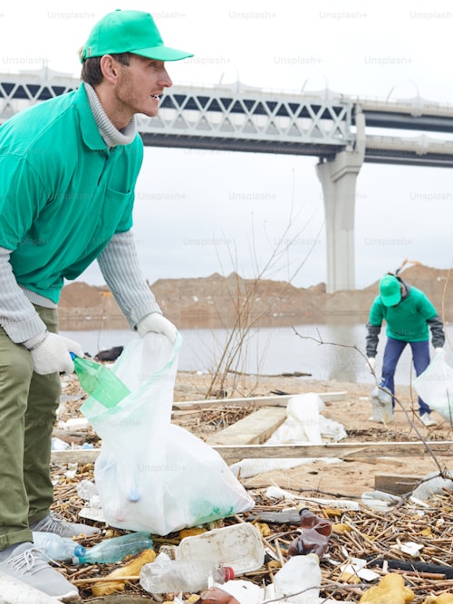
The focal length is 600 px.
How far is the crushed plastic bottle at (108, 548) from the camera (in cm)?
213.3
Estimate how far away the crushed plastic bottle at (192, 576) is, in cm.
188.9
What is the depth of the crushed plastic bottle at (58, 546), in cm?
210.4
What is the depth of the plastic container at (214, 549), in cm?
199.0
